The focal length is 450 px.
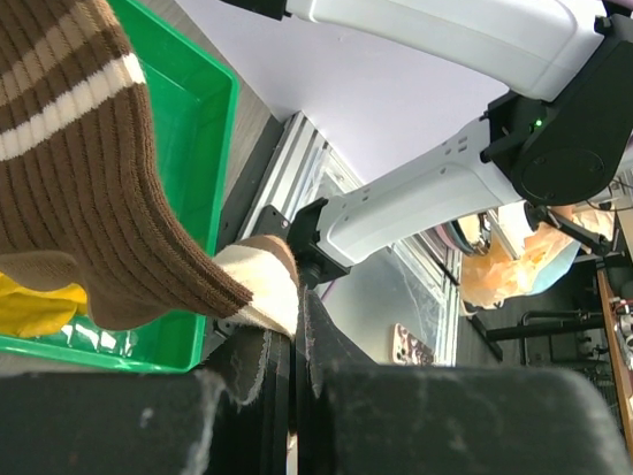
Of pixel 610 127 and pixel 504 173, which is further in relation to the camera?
pixel 504 173

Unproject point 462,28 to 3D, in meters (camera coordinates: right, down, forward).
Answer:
(0.086, -0.124, 0.269)

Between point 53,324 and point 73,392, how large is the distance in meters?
0.377

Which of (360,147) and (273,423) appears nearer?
(273,423)

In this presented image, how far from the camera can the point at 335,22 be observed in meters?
0.278

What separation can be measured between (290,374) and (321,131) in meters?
0.742

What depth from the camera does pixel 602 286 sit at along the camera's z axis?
3067 millimetres

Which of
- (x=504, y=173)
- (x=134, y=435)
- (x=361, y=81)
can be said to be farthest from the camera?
(x=361, y=81)

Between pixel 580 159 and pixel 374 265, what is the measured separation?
21.09 inches

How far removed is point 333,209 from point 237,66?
13.64 inches

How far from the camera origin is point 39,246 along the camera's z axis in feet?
0.409

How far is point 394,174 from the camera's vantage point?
1.376 feet

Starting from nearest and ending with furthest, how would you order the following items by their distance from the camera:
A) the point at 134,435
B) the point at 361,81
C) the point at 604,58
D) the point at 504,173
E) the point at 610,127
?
the point at 134,435 → the point at 604,58 → the point at 610,127 → the point at 504,173 → the point at 361,81

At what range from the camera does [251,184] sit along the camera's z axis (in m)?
0.639

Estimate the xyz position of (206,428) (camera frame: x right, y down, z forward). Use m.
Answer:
(-0.008, 0.013, 0.031)

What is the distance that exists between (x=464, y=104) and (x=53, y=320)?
0.613 metres

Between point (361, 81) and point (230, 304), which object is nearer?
point (230, 304)

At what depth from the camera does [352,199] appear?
0.449m

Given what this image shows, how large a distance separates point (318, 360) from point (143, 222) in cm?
5.6

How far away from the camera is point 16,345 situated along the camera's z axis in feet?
0.995

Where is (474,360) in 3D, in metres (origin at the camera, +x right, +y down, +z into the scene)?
(1.094, 0.852, 3.159)

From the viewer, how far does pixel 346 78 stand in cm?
69.8

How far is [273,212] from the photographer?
0.634 m
